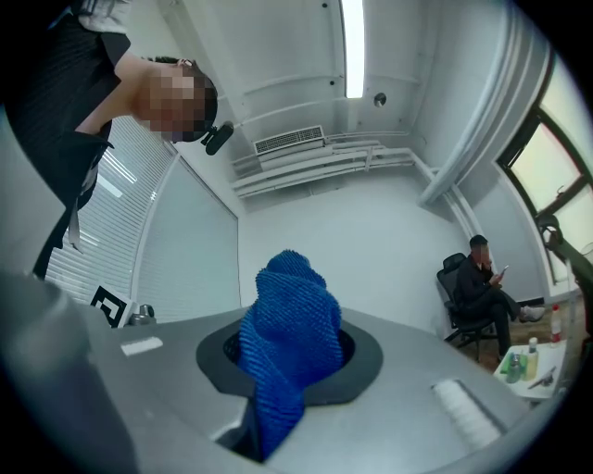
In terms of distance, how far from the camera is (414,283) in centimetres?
134.6

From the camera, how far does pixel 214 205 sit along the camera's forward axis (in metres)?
1.38

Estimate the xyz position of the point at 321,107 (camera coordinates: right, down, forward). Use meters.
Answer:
(0.373, -1.783, 1.590)

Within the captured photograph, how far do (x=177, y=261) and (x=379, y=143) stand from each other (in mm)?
2786

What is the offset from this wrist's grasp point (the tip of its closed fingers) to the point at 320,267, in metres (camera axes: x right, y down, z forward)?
(0.295, 0.361, 1.516)

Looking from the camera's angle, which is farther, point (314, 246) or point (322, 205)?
point (322, 205)

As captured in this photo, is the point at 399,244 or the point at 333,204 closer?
the point at 399,244

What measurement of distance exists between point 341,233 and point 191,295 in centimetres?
170.0

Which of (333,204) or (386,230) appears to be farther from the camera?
(333,204)

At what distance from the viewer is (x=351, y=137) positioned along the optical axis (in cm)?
180.1

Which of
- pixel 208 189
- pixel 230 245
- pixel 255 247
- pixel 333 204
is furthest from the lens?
pixel 333 204

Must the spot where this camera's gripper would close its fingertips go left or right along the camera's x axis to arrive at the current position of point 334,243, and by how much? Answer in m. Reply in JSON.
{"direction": "right", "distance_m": 0.499}

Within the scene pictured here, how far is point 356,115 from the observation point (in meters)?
1.57

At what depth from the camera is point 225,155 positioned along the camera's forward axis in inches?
69.73

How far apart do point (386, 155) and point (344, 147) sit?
732 millimetres

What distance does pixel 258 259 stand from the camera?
5.299ft

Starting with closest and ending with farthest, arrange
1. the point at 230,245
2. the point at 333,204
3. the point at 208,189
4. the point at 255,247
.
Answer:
the point at 208,189, the point at 230,245, the point at 255,247, the point at 333,204

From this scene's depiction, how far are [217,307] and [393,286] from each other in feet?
6.08

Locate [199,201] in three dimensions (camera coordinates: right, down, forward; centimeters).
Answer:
(-91.5, -29.6, 116.3)

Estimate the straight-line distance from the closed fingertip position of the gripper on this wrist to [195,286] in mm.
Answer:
1118

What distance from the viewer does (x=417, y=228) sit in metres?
1.62

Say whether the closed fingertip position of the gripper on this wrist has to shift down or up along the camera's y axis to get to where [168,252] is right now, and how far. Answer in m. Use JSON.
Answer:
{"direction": "down", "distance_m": 0.078}

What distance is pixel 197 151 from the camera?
116.5 cm

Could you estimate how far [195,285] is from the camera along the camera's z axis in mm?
881

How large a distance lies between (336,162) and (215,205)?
1.68 m

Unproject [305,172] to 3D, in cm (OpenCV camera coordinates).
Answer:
(12.8, -81.4, 181.3)

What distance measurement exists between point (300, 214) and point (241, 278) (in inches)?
45.47
